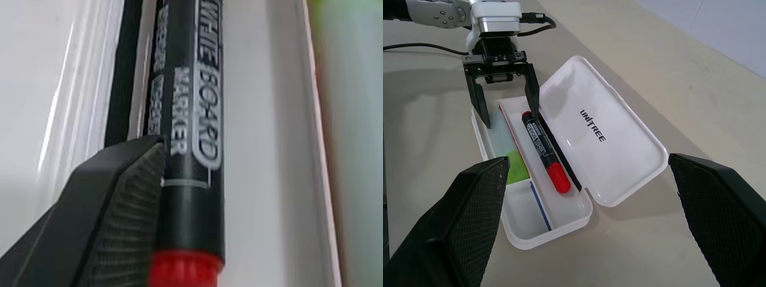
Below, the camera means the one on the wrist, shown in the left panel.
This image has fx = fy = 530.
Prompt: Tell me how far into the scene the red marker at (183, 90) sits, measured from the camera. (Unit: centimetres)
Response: 11.6cm

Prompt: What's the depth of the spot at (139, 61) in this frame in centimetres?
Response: 13.5cm

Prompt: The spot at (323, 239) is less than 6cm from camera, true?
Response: No

